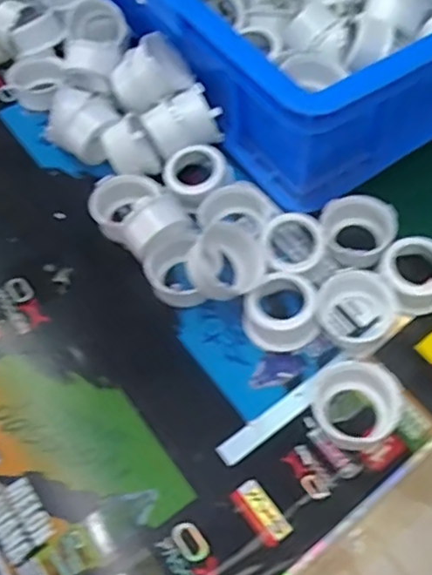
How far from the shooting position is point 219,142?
530mm

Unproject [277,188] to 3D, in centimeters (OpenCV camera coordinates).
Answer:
(5.0, -8.0, 49.7)

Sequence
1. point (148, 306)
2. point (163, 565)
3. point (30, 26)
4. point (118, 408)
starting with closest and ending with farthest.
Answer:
point (163, 565) < point (118, 408) < point (148, 306) < point (30, 26)

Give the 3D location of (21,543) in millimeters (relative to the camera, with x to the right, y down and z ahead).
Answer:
(-112, 147, 381)

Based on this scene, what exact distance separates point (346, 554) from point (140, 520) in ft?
0.401

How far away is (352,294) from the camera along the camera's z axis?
0.451 meters

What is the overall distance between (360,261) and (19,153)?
12.40 inches

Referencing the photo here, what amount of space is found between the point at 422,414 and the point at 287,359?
0.097 meters

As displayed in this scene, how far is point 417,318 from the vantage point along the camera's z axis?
45.2 centimetres

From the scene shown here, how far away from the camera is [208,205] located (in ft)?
1.614

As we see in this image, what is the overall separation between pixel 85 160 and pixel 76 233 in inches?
3.00

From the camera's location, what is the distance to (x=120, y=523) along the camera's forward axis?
38.5cm

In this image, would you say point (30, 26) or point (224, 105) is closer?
point (224, 105)

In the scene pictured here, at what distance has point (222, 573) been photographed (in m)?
0.371

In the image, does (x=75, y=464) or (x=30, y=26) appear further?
(x=30, y=26)

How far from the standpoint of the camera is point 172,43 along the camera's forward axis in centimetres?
52.9

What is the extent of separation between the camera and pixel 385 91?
42.2 centimetres

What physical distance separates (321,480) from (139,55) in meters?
0.359

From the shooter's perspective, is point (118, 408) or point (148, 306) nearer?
point (118, 408)

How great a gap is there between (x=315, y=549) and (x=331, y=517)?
0.021 metres

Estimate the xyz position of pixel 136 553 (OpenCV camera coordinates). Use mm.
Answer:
(-45, 153, 376)

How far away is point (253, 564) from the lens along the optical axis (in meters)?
0.373

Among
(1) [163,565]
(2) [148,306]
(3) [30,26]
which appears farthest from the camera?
(3) [30,26]
